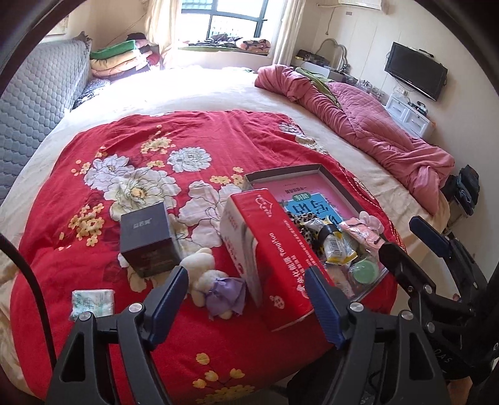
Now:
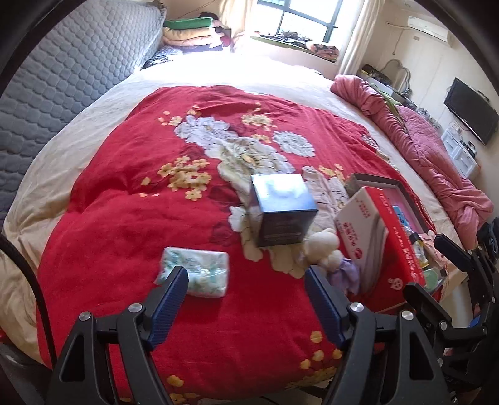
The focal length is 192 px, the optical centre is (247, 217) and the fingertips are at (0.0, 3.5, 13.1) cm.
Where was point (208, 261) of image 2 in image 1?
[98, 298]
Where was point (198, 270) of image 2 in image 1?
[92, 307]
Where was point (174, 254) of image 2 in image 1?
[78, 296]
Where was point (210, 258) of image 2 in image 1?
[99, 295]
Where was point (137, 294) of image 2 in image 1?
[65, 330]
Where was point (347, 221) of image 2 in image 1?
[225, 234]
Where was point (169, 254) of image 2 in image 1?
[75, 296]
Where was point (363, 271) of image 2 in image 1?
[249, 287]
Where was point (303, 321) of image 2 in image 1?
[185, 344]
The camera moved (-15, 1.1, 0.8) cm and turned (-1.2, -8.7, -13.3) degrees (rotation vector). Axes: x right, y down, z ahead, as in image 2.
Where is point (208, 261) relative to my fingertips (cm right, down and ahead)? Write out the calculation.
Match in image 1: (98, 298)
Lens distortion: too large to triangulate
Depth ≈ 21.0 cm
Right of the camera ≈ -4.4 cm
Down from the camera ≈ 4.9 cm
From the fingertips = (right, down, depth) − fingertips = (-4.4, 4.9, 21.0) − (0.0, 3.5, 13.1) = (-4.4, 1.4, 7.9) cm
Is that point where the fingertips would close? no
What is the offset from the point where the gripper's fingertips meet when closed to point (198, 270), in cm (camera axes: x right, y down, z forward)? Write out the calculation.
Match in image 1: (92, 307)
Lens distortion: too large to triangulate
Depth ≈ 19.9 cm
Right of the camera ≈ -5.4 cm
Down from the camera ≈ 5.8 cm
From the fingertips = (right, down, depth) − fingertips = (-5.4, 5.8, 19.9) − (0.0, 3.5, 13.1) = (-5.4, 2.3, 6.8) cm
Is that point where the fingertips would close? no
